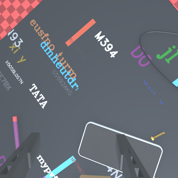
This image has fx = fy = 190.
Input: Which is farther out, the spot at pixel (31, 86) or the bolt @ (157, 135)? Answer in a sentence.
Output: Comparing how far the spot at pixel (31, 86) and the bolt @ (157, 135) are from the camera, the farther is the spot at pixel (31, 86).
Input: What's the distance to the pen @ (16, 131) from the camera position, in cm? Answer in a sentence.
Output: Relative to the camera, the pen @ (16, 131) sits at a depth of 41.6cm.
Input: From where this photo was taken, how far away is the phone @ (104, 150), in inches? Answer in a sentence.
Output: The distance between the lens and the phone @ (104, 150) is 14.8in.
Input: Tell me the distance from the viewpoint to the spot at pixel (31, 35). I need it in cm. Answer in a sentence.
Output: In camera coordinates, the spot at pixel (31, 35) has a depth of 41.4cm.
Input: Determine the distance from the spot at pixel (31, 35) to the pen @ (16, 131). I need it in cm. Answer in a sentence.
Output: In the real scene, the spot at pixel (31, 35) and the pen @ (16, 131) are separated by 21.4cm, point to point.
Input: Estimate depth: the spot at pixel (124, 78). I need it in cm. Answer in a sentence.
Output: The estimated depth of the spot at pixel (124, 78) from the camera is 37.4cm.
